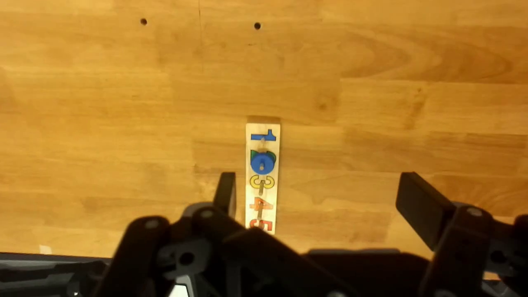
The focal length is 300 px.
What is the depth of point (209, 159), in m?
0.51
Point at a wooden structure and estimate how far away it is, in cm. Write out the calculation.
Pixel: (270, 193)
Opposite edges: (245, 176), (278, 176)
Apparent size = 278 − 245 = 33 px
Real size ≈ 5.5 cm
Distance from the camera = focal length × real size / apparent size = 300 × 5.5 / 33 = 50.0 cm
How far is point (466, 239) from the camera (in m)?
0.09
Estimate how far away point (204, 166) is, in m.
0.52
